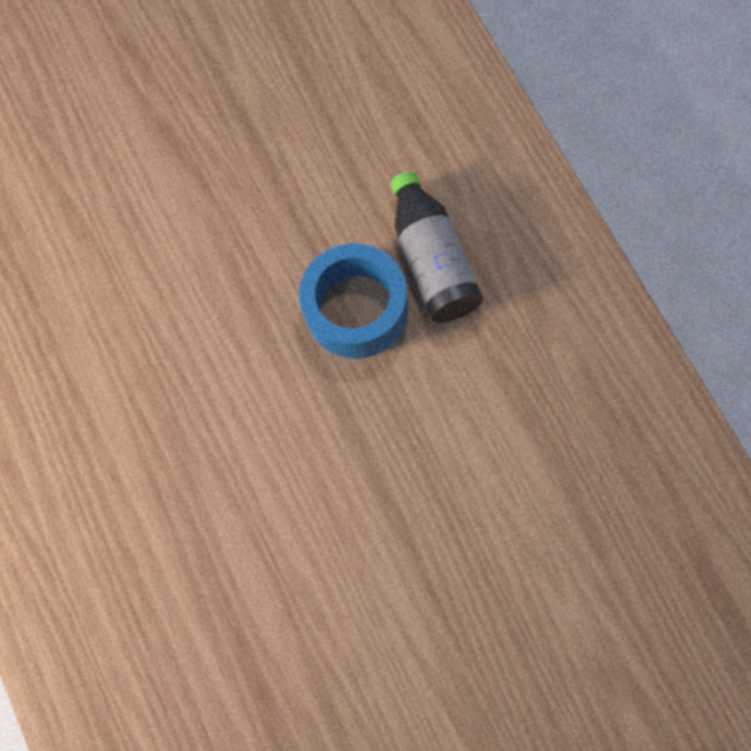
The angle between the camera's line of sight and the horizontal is 72°.
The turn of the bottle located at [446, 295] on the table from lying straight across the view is 70°.
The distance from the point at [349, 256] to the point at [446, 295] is 10.9 cm.
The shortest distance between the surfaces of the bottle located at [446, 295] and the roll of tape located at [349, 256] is 1.2 cm.
